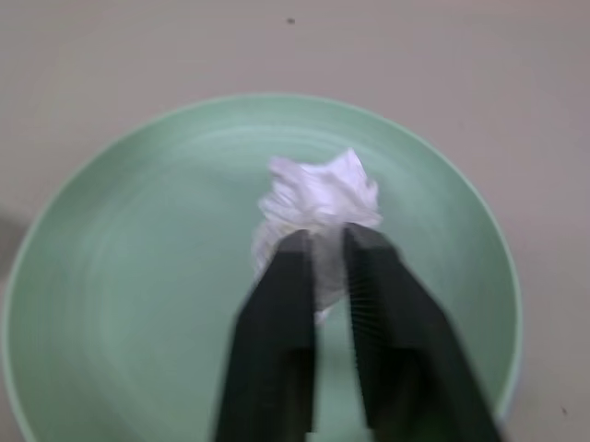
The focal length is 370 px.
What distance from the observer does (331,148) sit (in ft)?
0.657

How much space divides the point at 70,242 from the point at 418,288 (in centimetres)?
14.6

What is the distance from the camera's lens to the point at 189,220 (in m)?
0.181

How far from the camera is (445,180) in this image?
0.177m

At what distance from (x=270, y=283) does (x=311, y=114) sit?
5.86 inches

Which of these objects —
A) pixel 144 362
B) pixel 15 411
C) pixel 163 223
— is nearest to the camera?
pixel 15 411

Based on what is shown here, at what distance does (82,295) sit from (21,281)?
23 millimetres

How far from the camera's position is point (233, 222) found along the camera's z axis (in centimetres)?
18.0

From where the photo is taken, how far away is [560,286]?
16.1cm

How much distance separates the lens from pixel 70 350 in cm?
13.5

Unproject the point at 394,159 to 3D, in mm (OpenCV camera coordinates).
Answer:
(52, -31, 190)

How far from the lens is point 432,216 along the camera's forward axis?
174 millimetres

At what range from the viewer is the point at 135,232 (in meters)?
0.173

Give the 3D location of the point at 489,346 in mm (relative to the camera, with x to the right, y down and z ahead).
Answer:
(69, 45, 129)

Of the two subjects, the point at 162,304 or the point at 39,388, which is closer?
the point at 39,388

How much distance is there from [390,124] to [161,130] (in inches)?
4.65

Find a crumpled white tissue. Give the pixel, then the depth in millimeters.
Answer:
(317, 198), 115 millimeters

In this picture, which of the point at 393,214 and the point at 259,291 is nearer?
the point at 259,291
